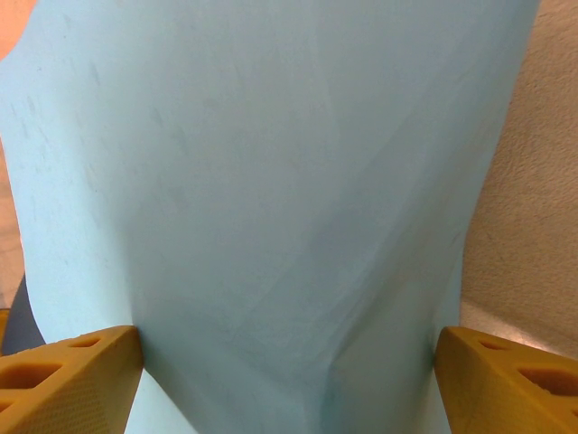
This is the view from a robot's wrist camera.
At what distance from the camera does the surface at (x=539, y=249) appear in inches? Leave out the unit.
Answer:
3.5
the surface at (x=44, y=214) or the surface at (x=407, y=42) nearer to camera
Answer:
surface at (x=407, y=42)
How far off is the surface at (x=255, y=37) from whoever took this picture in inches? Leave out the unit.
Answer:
3.5
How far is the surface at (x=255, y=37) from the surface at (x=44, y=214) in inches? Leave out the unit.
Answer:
4.1
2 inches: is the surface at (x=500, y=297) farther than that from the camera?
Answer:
Yes
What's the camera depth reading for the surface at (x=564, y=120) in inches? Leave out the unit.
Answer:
3.2
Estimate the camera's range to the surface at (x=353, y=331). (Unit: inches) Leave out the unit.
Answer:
3.3
